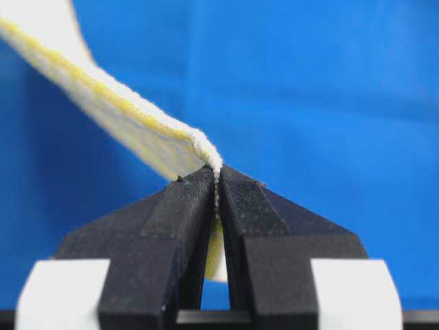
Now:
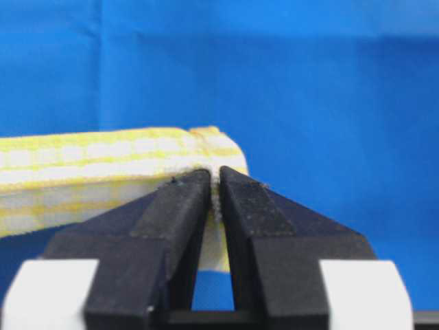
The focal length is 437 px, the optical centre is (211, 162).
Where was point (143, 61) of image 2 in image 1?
out of view
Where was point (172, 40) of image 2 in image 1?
out of view
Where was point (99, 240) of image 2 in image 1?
on the gripper
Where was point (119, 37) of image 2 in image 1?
out of view
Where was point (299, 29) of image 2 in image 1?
out of view
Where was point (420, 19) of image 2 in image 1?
out of view
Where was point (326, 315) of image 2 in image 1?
on the gripper
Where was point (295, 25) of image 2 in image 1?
out of view
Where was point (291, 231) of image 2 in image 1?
on the gripper
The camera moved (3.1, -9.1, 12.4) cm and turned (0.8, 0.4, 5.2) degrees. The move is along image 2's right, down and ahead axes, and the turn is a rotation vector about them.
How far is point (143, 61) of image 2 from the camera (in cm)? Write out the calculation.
In image 1: out of view, so can't triangulate
Depth by eye ≈ 27.7 cm
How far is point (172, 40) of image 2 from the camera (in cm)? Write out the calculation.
In image 1: out of view, so can't triangulate
Depth by eye ≈ 28.6 cm
